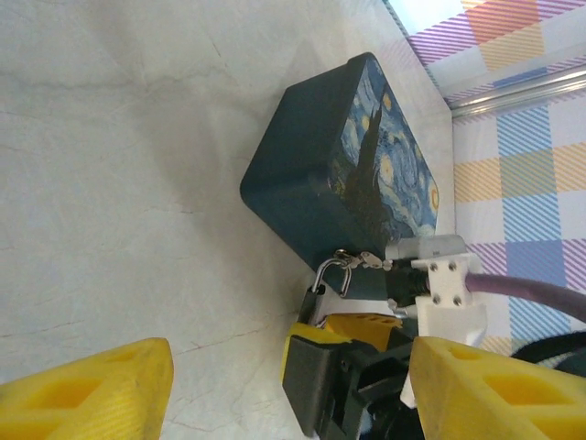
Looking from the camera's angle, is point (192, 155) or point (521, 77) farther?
point (521, 77)

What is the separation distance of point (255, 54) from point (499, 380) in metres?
0.267

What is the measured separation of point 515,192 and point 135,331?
74.0 cm

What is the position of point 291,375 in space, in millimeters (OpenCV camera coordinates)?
(2, 94, 218)

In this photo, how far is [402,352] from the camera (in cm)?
19.1

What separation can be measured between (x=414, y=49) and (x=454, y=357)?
675 mm

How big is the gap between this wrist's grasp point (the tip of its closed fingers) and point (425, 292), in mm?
107

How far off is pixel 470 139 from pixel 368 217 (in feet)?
2.170

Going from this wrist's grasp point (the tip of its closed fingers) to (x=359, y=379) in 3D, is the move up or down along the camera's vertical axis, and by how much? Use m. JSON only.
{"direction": "down", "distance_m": 0.042}

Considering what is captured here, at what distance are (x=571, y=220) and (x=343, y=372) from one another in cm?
65.2

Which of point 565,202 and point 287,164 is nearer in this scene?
point 287,164

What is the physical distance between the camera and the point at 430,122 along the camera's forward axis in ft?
2.058

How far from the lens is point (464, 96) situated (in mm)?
750

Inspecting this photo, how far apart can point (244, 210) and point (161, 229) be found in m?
0.066

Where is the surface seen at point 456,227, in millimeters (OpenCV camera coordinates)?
(353, 14, 750)

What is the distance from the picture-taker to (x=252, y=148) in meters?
0.263

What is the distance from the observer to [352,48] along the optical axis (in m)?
0.408

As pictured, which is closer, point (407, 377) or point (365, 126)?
point (407, 377)

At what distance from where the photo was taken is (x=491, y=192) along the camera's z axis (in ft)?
2.374

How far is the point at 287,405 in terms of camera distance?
0.268 m

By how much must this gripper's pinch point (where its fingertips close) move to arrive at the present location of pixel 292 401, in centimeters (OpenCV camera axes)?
(0.2, 7.4, 12.4)

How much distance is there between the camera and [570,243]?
0.623 m

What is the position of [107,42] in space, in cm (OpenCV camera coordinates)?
(-9.3, -9.2, 18.3)

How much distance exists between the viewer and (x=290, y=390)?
21.9 centimetres

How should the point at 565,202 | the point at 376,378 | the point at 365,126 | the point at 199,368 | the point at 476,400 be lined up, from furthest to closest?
1. the point at 565,202
2. the point at 365,126
3. the point at 199,368
4. the point at 376,378
5. the point at 476,400

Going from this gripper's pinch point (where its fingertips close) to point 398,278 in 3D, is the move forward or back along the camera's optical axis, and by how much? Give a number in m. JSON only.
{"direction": "forward", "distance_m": 0.090}

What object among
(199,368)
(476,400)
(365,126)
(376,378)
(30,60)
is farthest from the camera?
(365,126)
